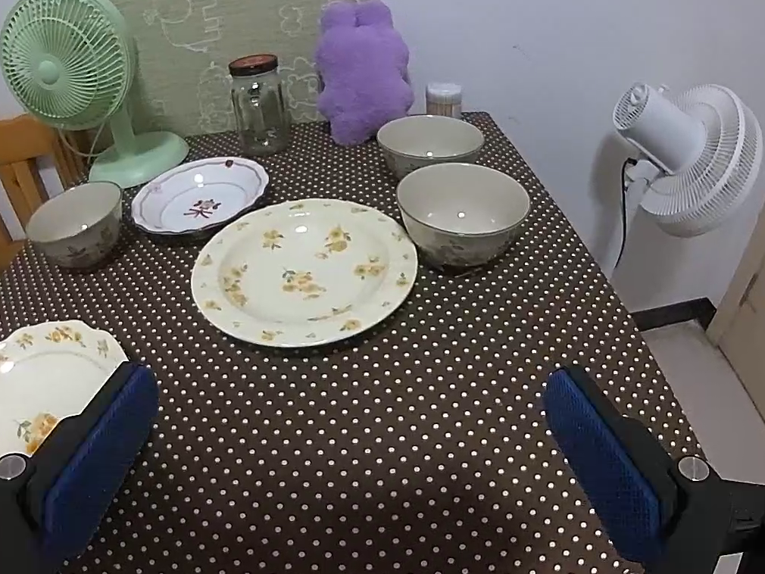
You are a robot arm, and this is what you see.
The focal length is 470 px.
Prompt: A point one quarter of the way from the green desk fan toward the purple plush toy lies on which side of the green desk fan, right or left?
Response: right

Prompt: To move the green desk fan off the picture by the shortest route, should it be slid left or right?
Response: left

